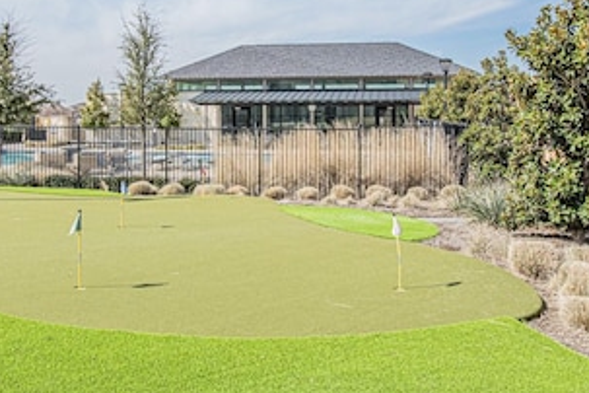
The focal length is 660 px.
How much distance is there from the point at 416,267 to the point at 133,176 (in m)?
12.4

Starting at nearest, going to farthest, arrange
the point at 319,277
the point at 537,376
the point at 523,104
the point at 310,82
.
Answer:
the point at 537,376 → the point at 319,277 → the point at 523,104 → the point at 310,82

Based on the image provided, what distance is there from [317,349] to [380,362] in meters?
0.50

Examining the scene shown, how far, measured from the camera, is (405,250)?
919 centimetres

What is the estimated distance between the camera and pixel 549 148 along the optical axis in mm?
9827

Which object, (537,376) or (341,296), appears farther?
(341,296)

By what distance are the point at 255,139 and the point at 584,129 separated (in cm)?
887

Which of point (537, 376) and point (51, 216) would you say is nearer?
point (537, 376)

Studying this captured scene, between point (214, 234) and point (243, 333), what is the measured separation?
4.66 metres

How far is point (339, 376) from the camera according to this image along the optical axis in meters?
4.56

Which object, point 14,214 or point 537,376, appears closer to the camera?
point 537,376

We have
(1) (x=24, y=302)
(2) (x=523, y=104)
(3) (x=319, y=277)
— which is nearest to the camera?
(1) (x=24, y=302)

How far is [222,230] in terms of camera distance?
33.9 feet

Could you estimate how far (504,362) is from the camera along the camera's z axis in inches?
195

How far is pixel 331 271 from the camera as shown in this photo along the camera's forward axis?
7.70 meters

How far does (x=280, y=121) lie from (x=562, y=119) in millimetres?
33111

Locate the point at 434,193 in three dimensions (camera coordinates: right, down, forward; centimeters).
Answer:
(332, -12, 1617)

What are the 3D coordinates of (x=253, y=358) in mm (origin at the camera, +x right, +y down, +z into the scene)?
(-303, 1136, 4807)

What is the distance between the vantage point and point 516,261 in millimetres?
8168

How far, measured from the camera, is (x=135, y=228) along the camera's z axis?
1040cm

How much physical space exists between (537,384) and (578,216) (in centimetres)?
553

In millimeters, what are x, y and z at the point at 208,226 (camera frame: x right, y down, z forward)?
(-1413, 471, 10734)

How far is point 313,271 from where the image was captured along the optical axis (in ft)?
25.2
